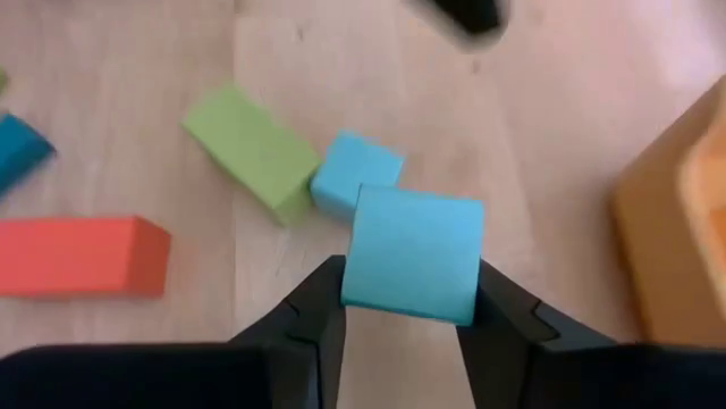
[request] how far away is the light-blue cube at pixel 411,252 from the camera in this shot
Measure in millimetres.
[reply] Approximately 83 mm.
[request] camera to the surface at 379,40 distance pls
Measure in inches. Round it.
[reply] About 8 in from the camera.
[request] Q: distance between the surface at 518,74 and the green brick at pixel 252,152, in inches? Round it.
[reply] Best guess: 6 in.
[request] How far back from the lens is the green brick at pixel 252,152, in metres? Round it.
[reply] Roughly 0.15 m.
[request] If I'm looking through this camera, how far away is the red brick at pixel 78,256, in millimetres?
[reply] Roughly 139 mm from the viewpoint.
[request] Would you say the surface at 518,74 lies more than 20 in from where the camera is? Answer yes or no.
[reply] No.
